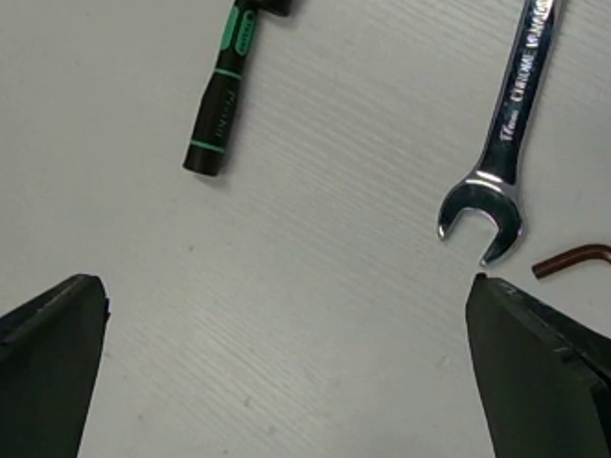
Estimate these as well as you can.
depth of point <262, 216>: 13.1 inches
point <571, 240> / point <409, 15> distance: 4.5 inches
depth of point <409, 15>: 12.1 inches
point <415, 100>–point <278, 403> distance: 5.8 inches
Euclidean point <262, 216>–point <383, 374>: 3.5 inches
point <383, 374> depth from viewpoint: 12.4 inches
depth excess of point <278, 403> over point <571, 240>: 1.8 inches
